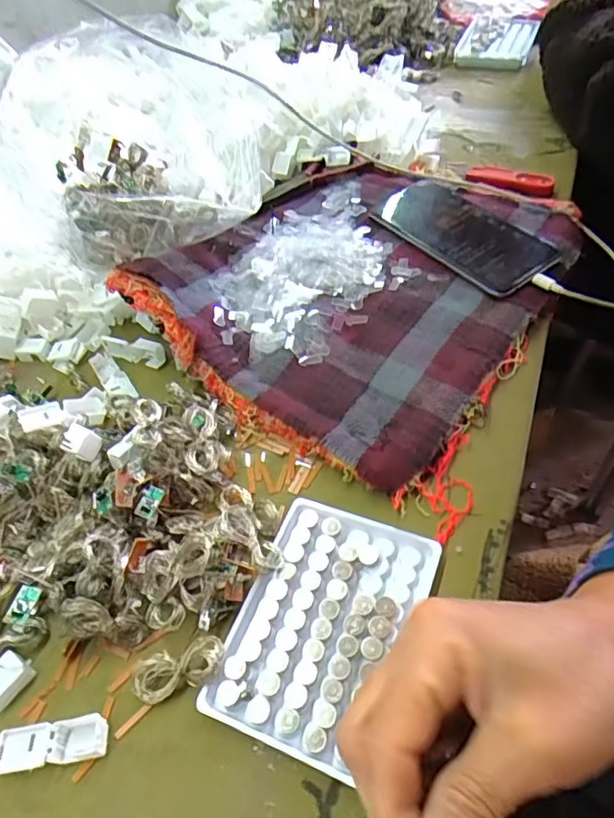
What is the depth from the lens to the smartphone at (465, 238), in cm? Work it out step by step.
Opposite edges: (392, 193), (533, 278)
Actual span across the line of sight ~ 14.4 cm
Span in pixels = sqrt((533 - 392)**2 + (278 - 193)**2) = 165 px
Focal length ~ 560 px
Depth = focal length * actual span / span in pixels = 560 * 14.4 / 165 = 48.9 cm
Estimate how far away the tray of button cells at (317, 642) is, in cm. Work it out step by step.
Opposite edges: (364, 518), (273, 748)
Actual span across the line of sight ~ 13.5 cm
Span in pixels = sqrt((364 - 273)**2 + (748 - 518)**2) = 247 px
Depth = focal length * actual span / span in pixels = 560 * 13.5 / 247 = 30.6 cm
